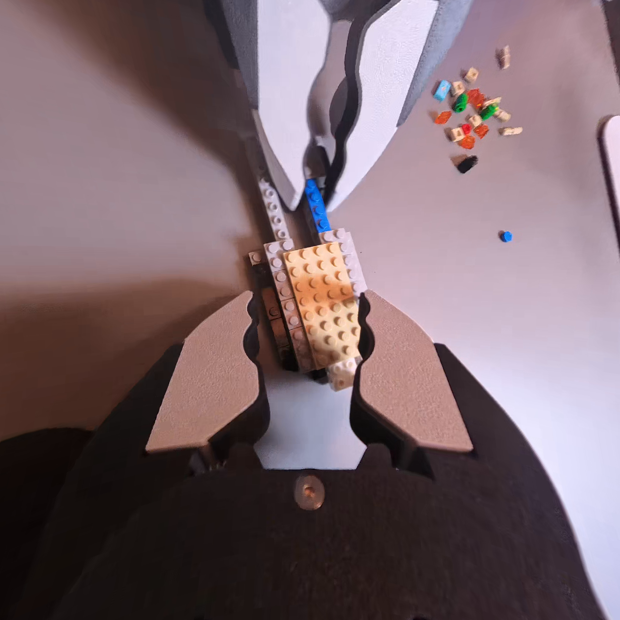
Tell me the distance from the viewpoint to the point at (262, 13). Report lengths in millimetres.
Approximately 91 mm
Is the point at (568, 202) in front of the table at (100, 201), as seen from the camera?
No
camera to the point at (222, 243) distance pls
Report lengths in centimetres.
Approximately 15.2 cm
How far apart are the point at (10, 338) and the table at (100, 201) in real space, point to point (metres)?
Approximately 0.079 m
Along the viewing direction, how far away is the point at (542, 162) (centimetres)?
Approximately 21.9 cm
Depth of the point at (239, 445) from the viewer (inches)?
Approximately 2.4 in
